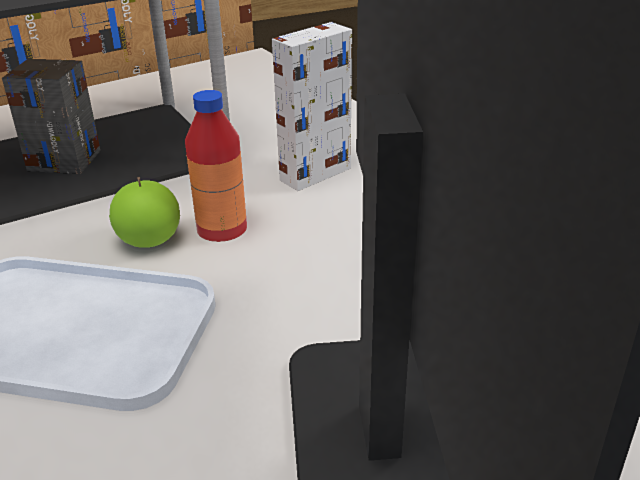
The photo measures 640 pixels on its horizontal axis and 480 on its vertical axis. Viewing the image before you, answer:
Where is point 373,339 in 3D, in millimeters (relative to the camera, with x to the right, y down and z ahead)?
(35, 66, 483)

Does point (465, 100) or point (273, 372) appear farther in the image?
point (273, 372)

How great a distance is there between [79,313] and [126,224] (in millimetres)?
110

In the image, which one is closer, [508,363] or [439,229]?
[508,363]

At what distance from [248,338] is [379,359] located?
21.8 centimetres

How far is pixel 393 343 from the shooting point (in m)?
0.486

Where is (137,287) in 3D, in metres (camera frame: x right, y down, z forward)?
(-0.187, 0.049, 0.746)

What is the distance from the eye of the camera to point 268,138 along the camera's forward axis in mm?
1037

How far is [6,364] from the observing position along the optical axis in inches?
25.76

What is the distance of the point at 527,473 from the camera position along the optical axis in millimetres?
267

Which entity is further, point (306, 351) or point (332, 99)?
point (332, 99)

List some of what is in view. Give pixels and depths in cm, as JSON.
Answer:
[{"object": "bottle", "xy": [215, 170], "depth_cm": 76.9}]

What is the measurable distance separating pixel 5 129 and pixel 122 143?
0.666 feet

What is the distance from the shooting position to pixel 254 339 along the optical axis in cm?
68.1

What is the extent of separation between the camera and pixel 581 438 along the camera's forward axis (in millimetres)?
216

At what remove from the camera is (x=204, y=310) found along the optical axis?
27.37 inches

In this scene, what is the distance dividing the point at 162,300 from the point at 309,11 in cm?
344.3

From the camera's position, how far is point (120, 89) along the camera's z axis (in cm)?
120.0
